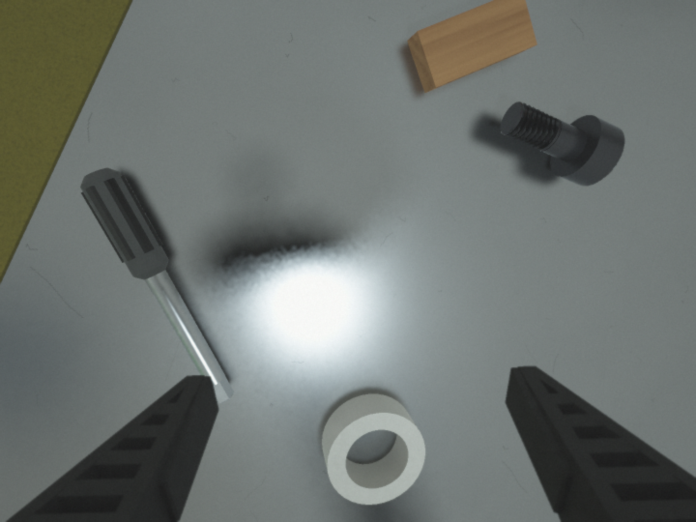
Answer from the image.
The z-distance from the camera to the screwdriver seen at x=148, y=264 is 18 cm.
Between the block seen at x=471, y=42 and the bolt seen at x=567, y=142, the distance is 6 cm.
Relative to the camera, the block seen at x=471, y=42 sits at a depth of 19 cm.
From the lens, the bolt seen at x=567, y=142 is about 20 cm away.
